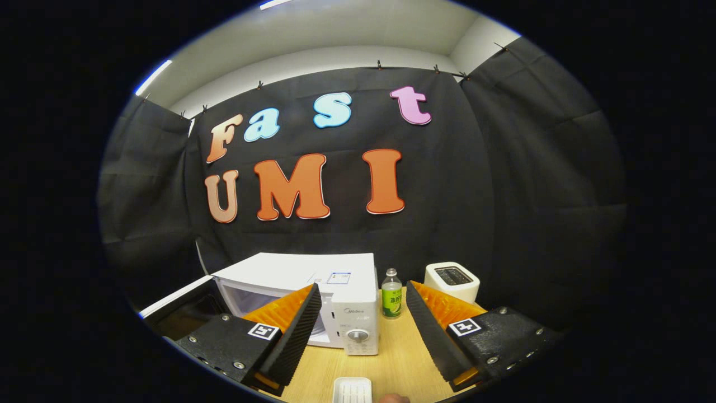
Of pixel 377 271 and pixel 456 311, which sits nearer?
pixel 456 311

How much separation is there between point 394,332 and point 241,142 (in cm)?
115.2

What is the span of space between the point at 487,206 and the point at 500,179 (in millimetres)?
169

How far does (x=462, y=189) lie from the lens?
0.731 meters

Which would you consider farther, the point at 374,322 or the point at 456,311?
the point at 374,322

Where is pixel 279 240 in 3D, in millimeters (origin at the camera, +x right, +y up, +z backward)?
(-378, -186, -768)

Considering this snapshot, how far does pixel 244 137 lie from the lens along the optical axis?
75.3 centimetres

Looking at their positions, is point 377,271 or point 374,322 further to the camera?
point 377,271

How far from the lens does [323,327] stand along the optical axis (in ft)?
1.266

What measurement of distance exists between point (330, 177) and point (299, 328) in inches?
28.01

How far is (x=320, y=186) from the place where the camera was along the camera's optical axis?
752 mm

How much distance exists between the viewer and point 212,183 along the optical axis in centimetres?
73.6

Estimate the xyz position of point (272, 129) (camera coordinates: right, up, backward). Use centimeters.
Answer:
(-44.7, 44.4, -75.5)

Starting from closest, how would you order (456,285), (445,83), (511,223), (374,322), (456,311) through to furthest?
(456,311)
(374,322)
(456,285)
(511,223)
(445,83)

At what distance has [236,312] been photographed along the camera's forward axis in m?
0.340

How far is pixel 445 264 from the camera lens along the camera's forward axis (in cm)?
54.6

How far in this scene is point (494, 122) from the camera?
0.623 metres

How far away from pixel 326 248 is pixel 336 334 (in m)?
0.499

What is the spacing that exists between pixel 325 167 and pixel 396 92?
0.591 m

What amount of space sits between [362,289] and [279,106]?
3.308 ft

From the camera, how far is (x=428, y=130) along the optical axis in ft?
2.418

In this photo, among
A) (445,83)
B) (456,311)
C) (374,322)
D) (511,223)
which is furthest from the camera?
(445,83)

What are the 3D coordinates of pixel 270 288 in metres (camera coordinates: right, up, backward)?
(-0.193, -0.204, -0.314)
